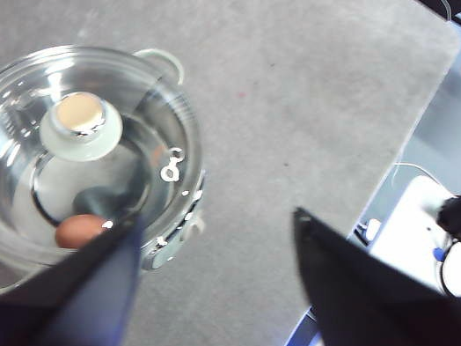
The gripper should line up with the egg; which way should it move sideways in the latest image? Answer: left
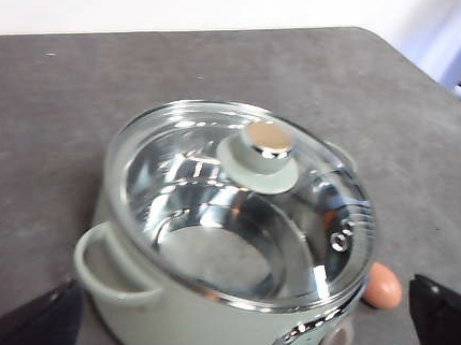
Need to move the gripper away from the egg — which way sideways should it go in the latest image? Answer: left
